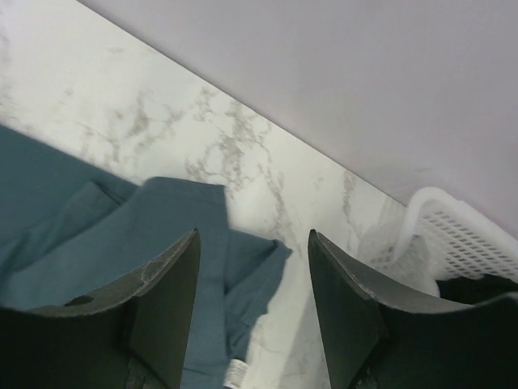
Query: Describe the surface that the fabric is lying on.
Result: White marble-patterned surface
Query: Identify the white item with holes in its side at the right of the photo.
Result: It is a white plastic basket.
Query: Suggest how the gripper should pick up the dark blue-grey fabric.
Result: Pinch a raised fold gently
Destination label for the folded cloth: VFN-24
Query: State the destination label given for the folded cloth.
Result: VFN-24
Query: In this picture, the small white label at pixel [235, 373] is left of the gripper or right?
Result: I'd say left.
